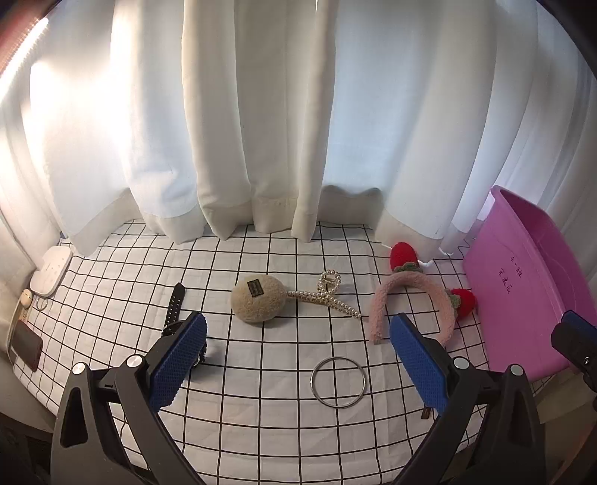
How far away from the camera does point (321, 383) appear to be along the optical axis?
0.841 feet

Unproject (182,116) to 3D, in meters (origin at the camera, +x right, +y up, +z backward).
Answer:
(-0.156, 0.180, -0.243)

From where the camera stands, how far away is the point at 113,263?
34.7 cm

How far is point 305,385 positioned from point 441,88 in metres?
0.426

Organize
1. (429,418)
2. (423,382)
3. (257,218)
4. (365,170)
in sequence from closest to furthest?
(423,382) < (429,418) < (365,170) < (257,218)

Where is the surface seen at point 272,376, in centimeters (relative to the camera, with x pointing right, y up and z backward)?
(-3.3, -16.1, -25.9)

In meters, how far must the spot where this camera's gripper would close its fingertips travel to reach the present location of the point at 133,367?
0.094

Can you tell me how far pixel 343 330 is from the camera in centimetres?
30.8

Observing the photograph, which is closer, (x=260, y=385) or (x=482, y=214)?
(x=260, y=385)

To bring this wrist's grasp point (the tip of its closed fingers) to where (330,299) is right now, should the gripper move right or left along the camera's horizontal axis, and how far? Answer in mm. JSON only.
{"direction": "right", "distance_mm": 45}

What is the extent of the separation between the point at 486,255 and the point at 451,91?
29.2 centimetres

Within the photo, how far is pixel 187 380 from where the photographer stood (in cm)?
23.9

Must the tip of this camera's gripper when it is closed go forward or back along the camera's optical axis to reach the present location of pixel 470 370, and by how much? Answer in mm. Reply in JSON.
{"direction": "back", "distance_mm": 75}

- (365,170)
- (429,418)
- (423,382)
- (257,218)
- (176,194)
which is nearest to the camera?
(423,382)

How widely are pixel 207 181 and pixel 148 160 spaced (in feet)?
0.336

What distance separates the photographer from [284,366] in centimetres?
27.0

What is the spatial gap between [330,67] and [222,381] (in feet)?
1.312

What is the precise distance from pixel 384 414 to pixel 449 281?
0.285 metres

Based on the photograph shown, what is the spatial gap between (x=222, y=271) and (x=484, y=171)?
48.9 cm

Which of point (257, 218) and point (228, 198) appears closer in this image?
point (228, 198)

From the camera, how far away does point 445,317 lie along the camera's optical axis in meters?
0.305

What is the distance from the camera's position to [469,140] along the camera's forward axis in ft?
0.746

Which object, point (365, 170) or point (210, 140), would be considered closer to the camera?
point (210, 140)

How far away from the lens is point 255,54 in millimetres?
199

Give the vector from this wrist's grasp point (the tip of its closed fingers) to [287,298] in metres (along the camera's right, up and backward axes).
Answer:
(-0.015, -0.039, -0.209)

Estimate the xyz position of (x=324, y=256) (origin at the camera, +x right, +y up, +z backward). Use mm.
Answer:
(47, -13, -399)

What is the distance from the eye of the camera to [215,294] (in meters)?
0.334
